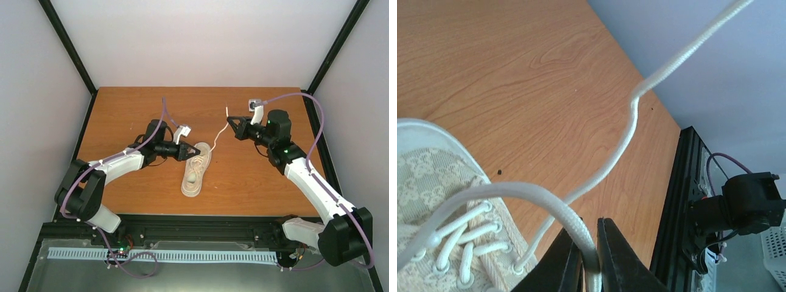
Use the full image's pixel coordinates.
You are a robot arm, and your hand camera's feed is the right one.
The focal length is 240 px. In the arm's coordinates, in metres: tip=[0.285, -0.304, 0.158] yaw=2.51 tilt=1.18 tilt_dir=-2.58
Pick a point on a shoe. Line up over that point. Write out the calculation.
Shoe: pixel (433, 182)
Where the gripper would land: (501, 260)
Error right in the image ≈ -0.048 m
Error up in the image ≈ 0.045 m
Image right, in the arm's axes = (cos(yaw), sin(yaw)) = (cos(2.51), sin(2.51)) = (-0.807, 0.590)
Image up, in the arm's axes = (-sin(yaw), cos(yaw)) = (-0.590, -0.807)
Move = error right × image right + error up × image up = -0.048 × (-0.807, 0.590) + 0.045 × (-0.590, -0.807) = (0.012, -0.065) m
Target = tip + move = (0.285, -0.304) + (0.012, -0.065) = (0.297, -0.369) m
Distance to move = √(0.012² + (-0.065)²) = 0.066 m
Lined up before moving (within 0.02 m)? 0.066 ≥ 0.02, so no
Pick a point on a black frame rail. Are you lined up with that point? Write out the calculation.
Black frame rail: pixel (676, 201)
Where the gripper would land: (501, 260)
Error right in the image ≈ 0.346 m
Error up in the image ≈ 0.147 m
Image right, in the arm's axes = (cos(yaw), sin(yaw)) = (cos(2.51), sin(2.51)) = (-0.807, 0.590)
Image up, in the arm's axes = (-sin(yaw), cos(yaw)) = (-0.590, -0.807)
Move = error right × image right + error up × image up = 0.346 × (-0.807, 0.590) + 0.147 × (-0.590, -0.807) = (-0.366, 0.086) m
Target = tip + move = (0.285, -0.304) + (-0.366, 0.086) = (-0.081, -0.218) m
Distance to move = √((-0.366)² + 0.086²) = 0.376 m
Lined up (within 0.02 m)? 0.376 ≥ 0.02, so no
